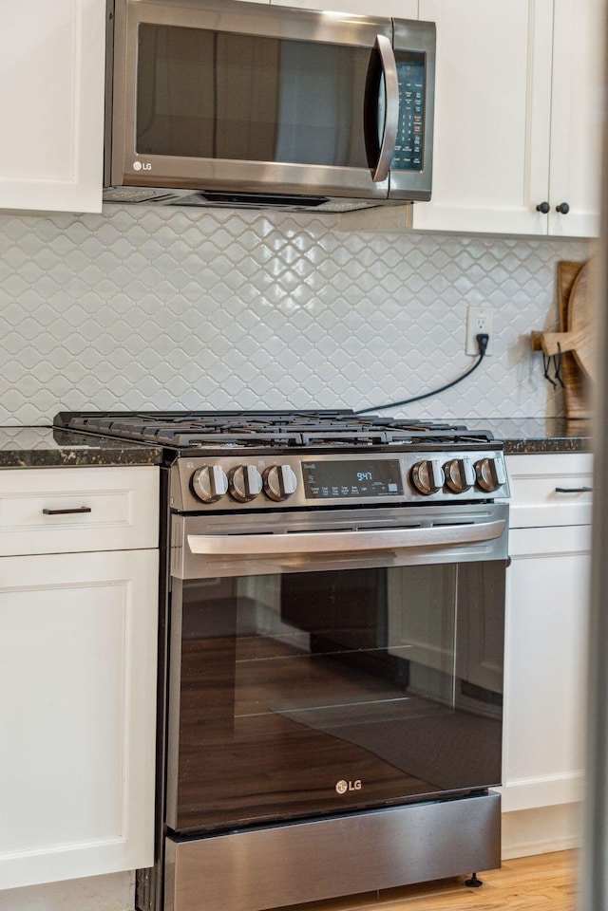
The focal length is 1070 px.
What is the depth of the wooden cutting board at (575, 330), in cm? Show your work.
Endpoints: (591, 259), (588, 381)
Physical span ≈ 35.1 cm
Span in the image = √((591 − 588)² + (381 − 259)²) = 122 px
Depth = focal length × physical span / span in the image = 1070 × 35.1 / 122 = 307.8 cm
